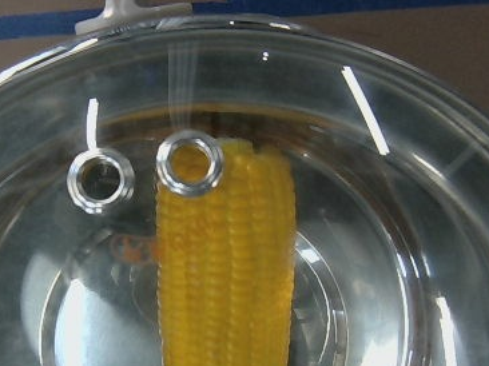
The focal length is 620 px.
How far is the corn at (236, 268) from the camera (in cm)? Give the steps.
Actual size ≈ 4.7 cm
Edge pixels: (159, 268), (293, 268)
Size in the image = 293 − 159 = 134 px
Depth = focal length × actual size / size in the image = 620 × 4.7 / 134 = 21.7 cm
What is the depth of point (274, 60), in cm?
16.7
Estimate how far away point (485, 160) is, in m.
0.17
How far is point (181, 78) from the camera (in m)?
0.17
